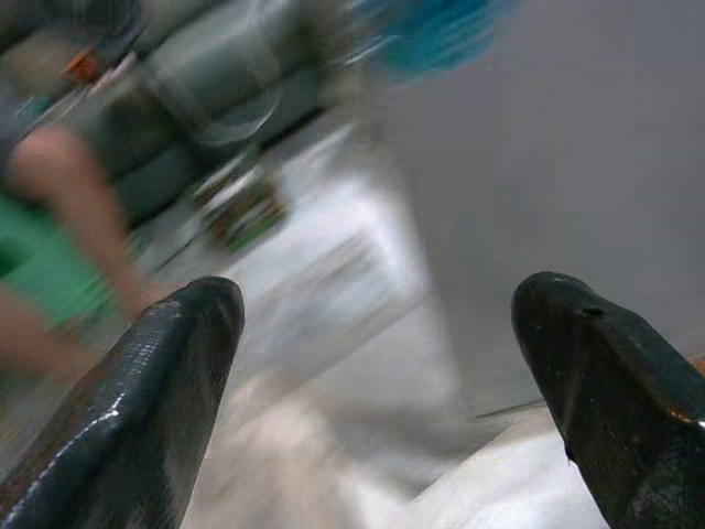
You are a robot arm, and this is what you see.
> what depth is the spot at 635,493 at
0.065 m
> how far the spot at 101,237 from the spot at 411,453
0.810 m
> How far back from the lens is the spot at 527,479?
0.704 m
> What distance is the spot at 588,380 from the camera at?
0.074 m
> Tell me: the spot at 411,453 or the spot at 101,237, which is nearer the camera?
the spot at 411,453
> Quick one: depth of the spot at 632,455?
0.064 m
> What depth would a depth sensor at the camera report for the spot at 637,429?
0.063 m
